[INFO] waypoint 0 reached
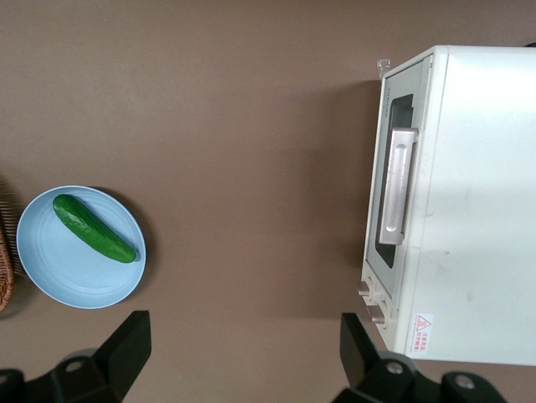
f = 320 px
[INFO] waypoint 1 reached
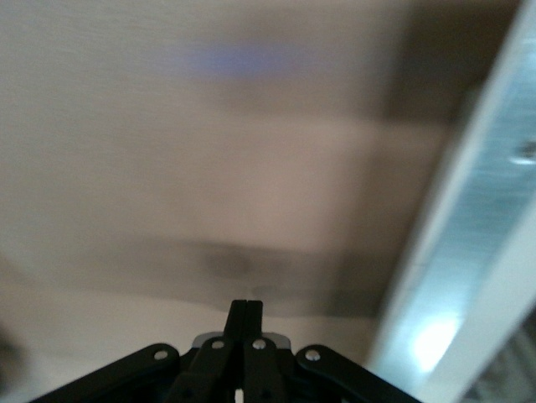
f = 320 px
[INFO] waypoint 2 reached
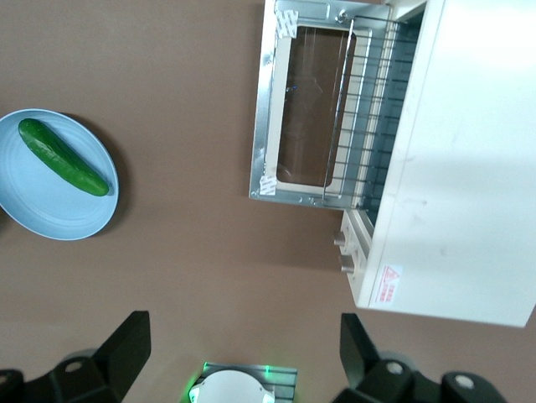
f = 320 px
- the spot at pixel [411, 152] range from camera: 0.314 m.
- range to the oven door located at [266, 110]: 0.480 m.
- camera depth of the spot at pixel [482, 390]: 0.084 m.
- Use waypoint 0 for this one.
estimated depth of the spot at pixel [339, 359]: 0.631 m.
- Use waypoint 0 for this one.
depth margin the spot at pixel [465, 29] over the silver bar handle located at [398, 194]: 0.131 m.
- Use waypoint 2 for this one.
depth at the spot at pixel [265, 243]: 0.590 m.
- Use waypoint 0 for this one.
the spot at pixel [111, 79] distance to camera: 0.517 m.
